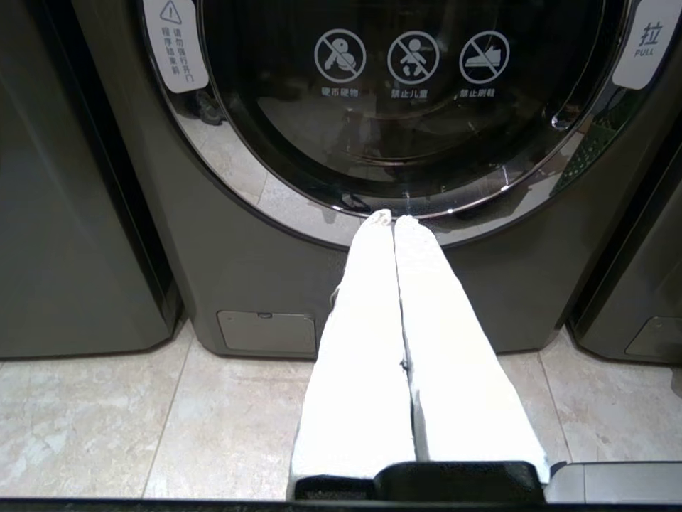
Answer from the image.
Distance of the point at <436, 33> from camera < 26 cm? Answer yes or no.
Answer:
No.
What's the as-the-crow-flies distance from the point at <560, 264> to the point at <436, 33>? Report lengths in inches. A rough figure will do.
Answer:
Looks like 16 in.
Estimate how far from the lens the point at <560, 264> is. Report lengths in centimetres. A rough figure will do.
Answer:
It's about 69 cm away.
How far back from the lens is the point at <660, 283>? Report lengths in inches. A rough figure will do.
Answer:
It's about 28 in away.
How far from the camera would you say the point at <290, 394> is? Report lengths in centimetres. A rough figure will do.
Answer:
Its depth is about 83 cm.
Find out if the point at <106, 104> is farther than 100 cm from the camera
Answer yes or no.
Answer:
No.
